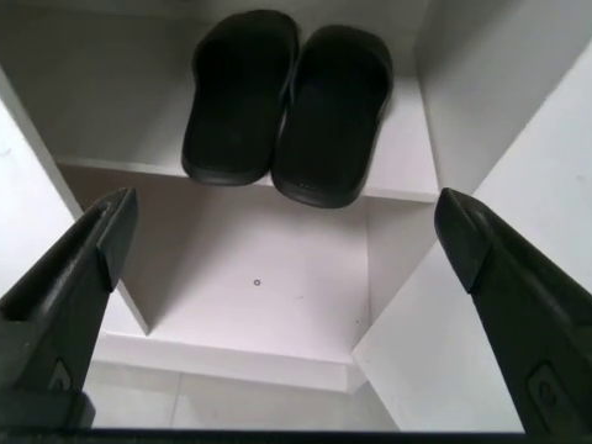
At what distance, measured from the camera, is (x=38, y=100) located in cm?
36.3

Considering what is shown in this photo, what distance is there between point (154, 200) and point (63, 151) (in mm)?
206

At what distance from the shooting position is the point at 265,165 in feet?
1.04

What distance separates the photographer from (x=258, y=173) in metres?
0.32

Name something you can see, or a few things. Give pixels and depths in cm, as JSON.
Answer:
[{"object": "black slippers", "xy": [289, 111], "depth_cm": 33.9}]

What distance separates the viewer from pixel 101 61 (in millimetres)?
392

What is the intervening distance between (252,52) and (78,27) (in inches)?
8.26

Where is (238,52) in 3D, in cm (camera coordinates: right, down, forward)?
(-5.3, -15.4, 36.1)

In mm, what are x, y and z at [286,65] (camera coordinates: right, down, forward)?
(-9, -138, 356)

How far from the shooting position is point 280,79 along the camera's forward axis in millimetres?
351

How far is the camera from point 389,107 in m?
0.38

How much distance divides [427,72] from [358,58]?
0.257 feet

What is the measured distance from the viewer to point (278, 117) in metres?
0.34

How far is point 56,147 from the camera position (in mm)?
339
